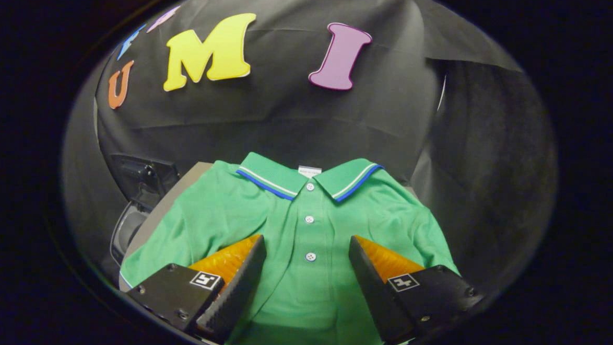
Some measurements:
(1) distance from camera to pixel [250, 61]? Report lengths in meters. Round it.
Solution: 0.38 m.
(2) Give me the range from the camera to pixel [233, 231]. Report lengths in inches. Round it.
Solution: 5 in.
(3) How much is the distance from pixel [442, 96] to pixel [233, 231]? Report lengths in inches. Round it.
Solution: 24 in.
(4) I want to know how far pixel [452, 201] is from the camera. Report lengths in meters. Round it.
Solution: 0.32 m.
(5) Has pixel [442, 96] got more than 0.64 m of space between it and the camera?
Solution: Nope.
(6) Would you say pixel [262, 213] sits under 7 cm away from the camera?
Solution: Nope.
